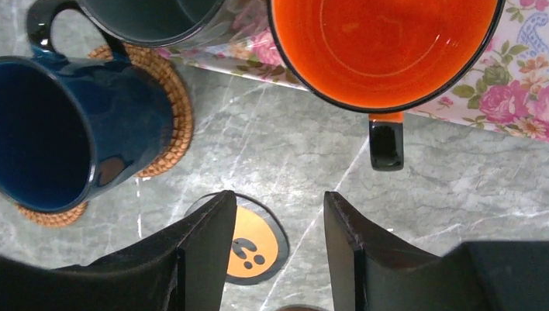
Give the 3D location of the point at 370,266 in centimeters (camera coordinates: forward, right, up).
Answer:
(6.2, 1.8, -2.1)

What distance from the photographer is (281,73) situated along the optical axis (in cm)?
22.3

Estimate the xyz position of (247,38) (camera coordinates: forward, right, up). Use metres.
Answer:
(0.225, -0.018, 0.078)

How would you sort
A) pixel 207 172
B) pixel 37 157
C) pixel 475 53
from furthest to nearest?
pixel 207 172, pixel 37 157, pixel 475 53

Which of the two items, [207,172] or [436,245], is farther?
[207,172]

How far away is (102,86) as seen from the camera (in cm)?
19.6

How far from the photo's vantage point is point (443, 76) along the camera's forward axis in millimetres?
127

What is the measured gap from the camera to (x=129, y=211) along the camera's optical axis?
12.07 inches

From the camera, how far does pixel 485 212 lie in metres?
0.217

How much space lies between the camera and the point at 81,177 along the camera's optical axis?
0.233 meters

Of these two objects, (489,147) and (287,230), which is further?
(287,230)

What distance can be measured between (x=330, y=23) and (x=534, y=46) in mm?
117

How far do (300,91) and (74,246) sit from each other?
0.906ft

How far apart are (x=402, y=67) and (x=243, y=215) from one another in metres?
0.160

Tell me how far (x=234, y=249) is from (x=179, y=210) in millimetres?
58

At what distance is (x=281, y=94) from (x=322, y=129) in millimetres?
38

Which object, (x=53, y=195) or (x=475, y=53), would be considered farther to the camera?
(x=53, y=195)

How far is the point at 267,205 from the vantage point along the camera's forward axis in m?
0.264

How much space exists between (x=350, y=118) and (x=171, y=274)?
17.9 centimetres

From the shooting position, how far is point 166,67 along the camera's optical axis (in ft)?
0.819

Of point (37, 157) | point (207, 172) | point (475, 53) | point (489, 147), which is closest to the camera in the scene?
point (475, 53)

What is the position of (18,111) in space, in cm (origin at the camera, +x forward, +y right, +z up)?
(21.8, -16.1, 2.8)

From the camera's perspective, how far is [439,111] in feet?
0.647
